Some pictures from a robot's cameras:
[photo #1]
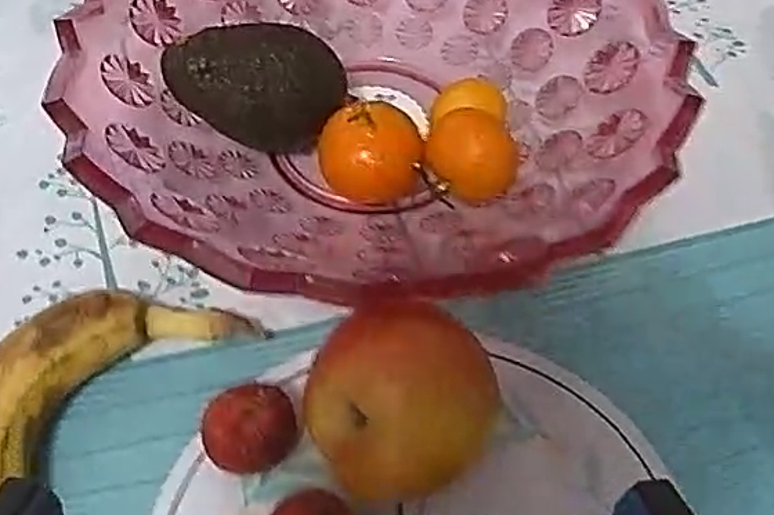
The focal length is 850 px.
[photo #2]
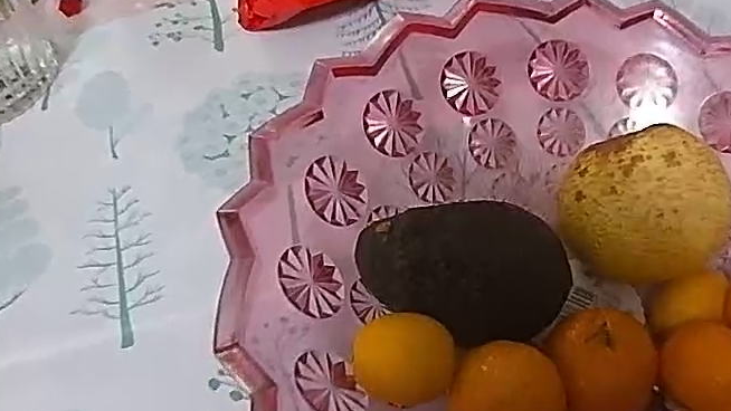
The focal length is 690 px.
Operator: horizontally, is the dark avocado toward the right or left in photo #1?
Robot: Left
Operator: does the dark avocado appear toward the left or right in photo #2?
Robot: Right
